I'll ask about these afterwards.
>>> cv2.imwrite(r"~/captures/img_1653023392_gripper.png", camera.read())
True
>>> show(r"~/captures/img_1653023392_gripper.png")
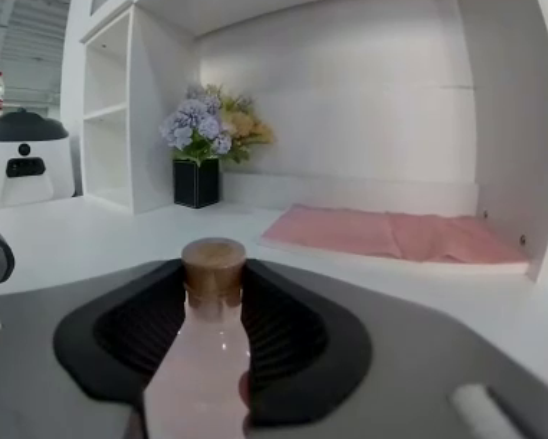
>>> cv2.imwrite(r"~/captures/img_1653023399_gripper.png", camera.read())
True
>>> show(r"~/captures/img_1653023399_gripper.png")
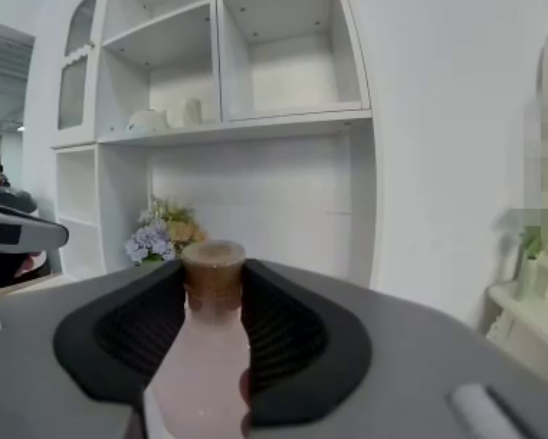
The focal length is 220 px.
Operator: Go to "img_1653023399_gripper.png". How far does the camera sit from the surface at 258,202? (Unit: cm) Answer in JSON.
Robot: {"result_cm": 68.9}
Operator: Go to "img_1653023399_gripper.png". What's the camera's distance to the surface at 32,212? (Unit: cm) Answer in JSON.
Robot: {"result_cm": 70.2}
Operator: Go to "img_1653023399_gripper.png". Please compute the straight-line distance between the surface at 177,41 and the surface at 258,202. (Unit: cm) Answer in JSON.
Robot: {"result_cm": 56.8}
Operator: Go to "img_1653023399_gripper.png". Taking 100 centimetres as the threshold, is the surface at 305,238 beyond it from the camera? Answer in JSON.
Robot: {"result": false}
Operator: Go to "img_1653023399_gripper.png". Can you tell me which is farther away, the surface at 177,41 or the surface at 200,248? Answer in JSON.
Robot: {"result": "surface at 177,41"}
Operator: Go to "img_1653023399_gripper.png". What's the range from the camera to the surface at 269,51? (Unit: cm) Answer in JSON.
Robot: {"result_cm": 53.9}
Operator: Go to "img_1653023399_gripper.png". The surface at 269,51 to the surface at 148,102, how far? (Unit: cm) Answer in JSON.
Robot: {"result_cm": 48.7}
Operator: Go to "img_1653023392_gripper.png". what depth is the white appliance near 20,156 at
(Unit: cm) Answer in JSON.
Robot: {"result_cm": 47.2}
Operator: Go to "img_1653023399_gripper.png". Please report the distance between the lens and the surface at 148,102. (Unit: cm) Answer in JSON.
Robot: {"result_cm": 63.4}
